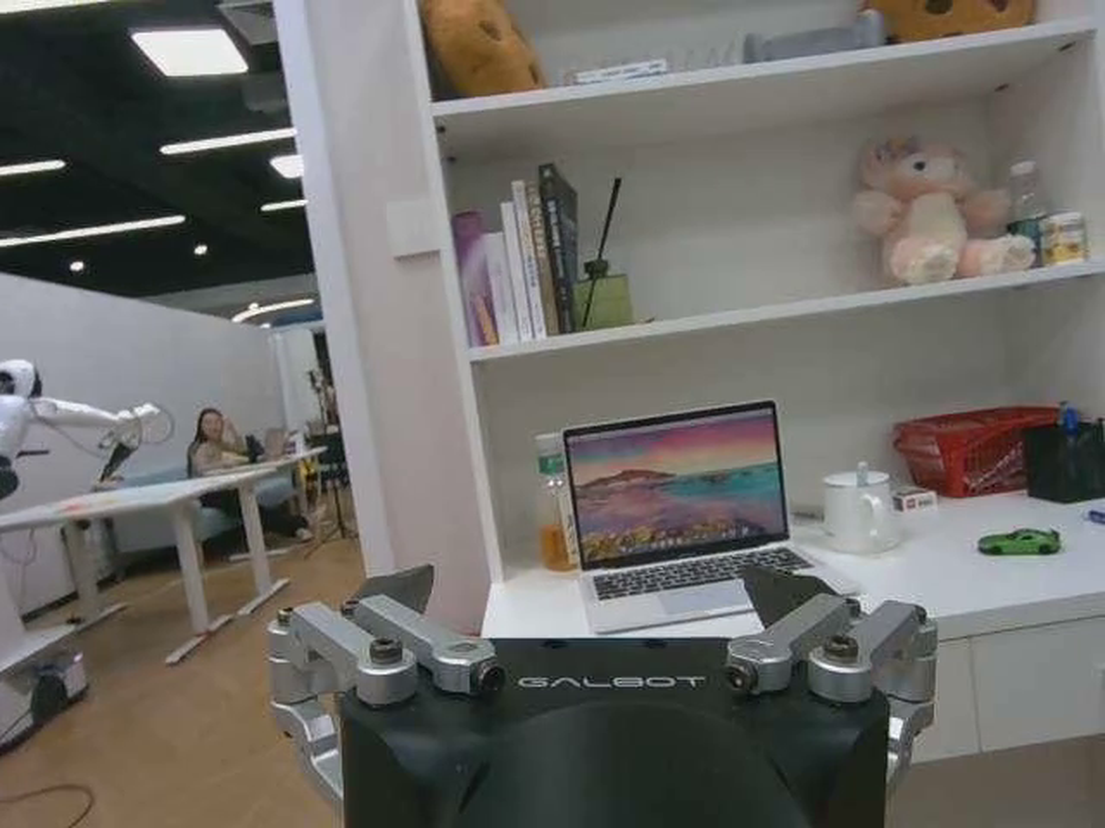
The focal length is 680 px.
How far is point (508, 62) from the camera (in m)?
0.965
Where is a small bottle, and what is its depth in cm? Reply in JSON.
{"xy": [549, 447], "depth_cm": 101.1}
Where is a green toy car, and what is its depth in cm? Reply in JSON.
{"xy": [1026, 542], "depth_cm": 79.6}
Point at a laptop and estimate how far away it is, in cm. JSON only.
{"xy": [677, 492], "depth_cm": 94.4}
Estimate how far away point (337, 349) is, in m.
1.198
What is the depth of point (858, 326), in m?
1.229
